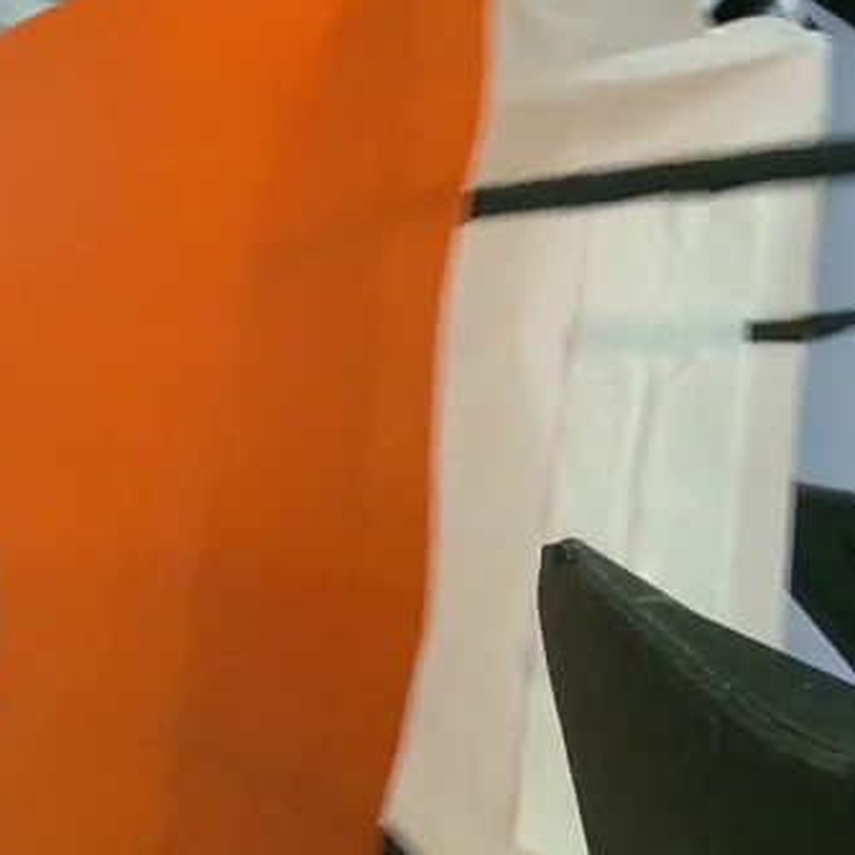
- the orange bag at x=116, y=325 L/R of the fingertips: left
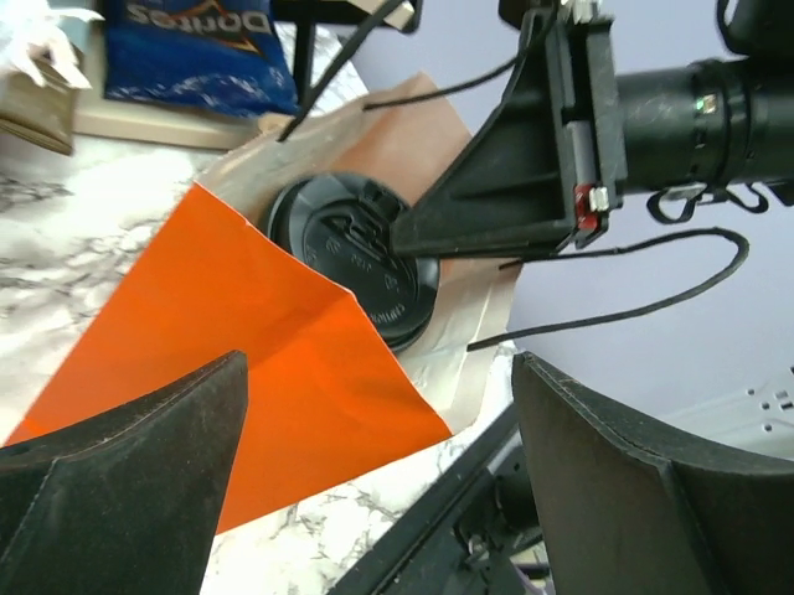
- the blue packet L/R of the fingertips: left
